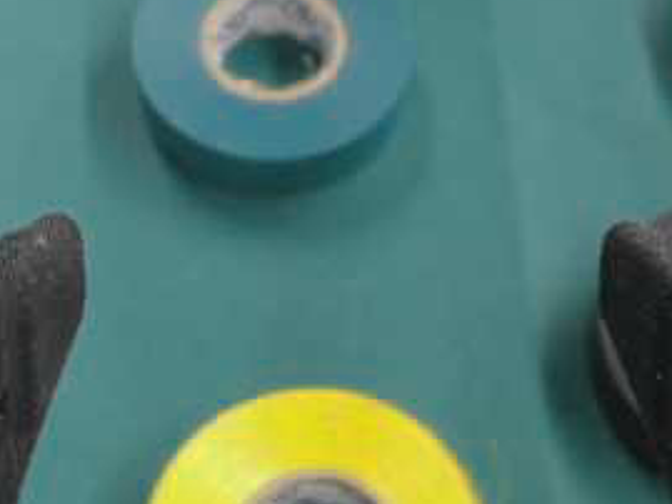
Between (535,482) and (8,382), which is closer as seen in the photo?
(8,382)

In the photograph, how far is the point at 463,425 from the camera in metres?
0.38

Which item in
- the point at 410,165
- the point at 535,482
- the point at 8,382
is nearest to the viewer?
the point at 8,382

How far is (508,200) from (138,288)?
0.315 ft

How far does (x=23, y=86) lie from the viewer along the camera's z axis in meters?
0.41

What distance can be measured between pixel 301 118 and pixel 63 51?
0.234ft

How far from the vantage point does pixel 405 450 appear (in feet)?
1.16

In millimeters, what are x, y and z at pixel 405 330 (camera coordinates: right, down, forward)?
(17, 19, 386)

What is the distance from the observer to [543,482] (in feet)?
1.21

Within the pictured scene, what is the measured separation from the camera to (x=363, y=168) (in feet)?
1.33

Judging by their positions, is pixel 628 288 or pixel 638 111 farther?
pixel 638 111

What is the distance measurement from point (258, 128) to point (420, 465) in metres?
0.09

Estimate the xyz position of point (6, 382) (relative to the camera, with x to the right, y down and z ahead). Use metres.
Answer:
(-0.030, 0.012, 0.146)

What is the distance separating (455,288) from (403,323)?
0.054 ft

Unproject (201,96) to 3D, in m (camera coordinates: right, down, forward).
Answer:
(-0.033, -0.039, 0.394)

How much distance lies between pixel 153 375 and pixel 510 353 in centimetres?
8.6

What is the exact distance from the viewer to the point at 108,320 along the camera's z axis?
1.253ft

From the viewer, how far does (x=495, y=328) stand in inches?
15.27

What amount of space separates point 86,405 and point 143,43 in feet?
0.31

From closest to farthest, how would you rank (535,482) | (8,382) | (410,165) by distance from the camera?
(8,382) < (535,482) < (410,165)

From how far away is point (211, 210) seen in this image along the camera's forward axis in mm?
398

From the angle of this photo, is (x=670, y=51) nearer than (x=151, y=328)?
No

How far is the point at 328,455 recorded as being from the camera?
1.150ft
